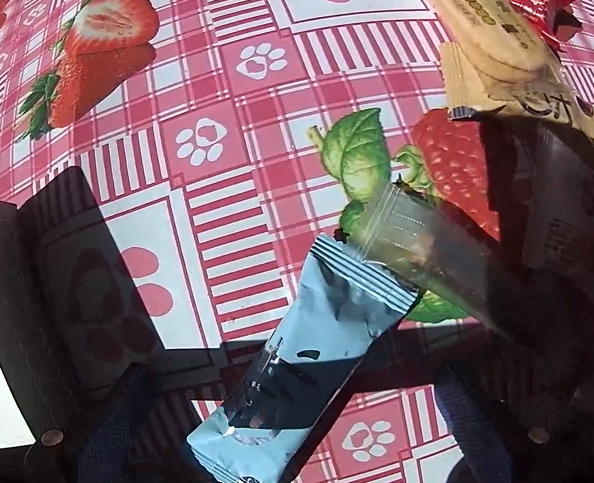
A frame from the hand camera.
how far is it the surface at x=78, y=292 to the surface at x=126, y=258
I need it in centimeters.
3.2cm.
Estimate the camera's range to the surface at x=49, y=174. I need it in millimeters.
139mm.
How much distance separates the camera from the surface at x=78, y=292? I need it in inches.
5.2in.
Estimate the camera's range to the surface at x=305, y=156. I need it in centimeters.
13.8cm.
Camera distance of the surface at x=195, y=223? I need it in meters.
0.136m.
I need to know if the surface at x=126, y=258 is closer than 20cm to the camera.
Yes.
